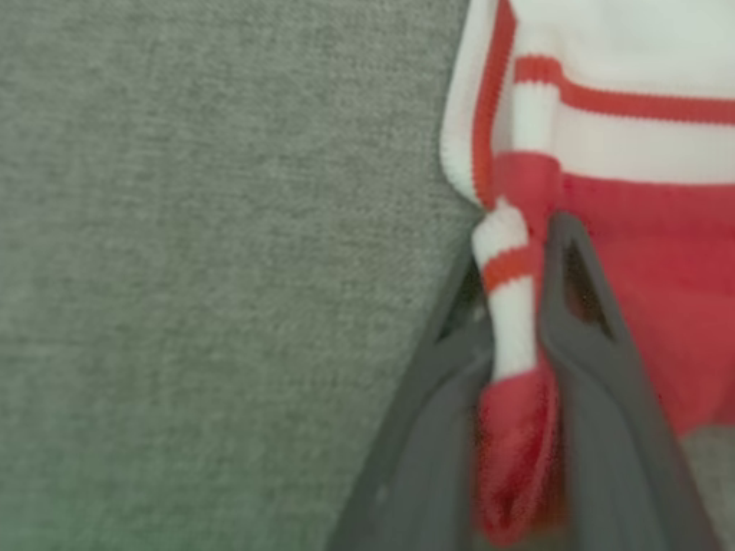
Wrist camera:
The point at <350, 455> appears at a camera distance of 9.1 cm.
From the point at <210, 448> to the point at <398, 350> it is 2.6 cm.
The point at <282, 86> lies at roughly 10.9 cm from the camera.
